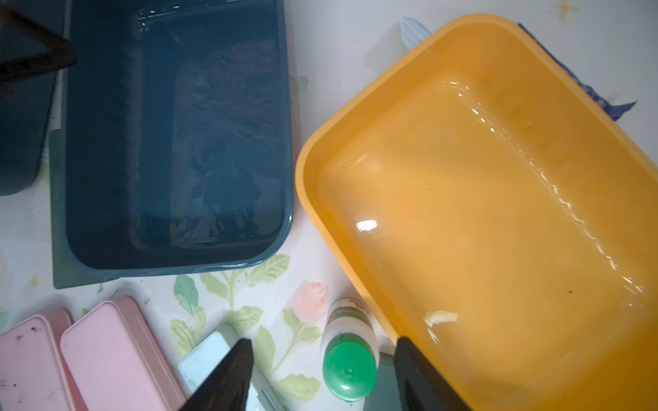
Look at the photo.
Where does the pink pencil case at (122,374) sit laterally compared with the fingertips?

Around 9.1 inches to the left.

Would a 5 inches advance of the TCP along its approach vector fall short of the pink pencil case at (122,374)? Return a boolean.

false

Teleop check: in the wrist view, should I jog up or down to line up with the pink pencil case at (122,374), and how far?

Jog 7.2 inches down.

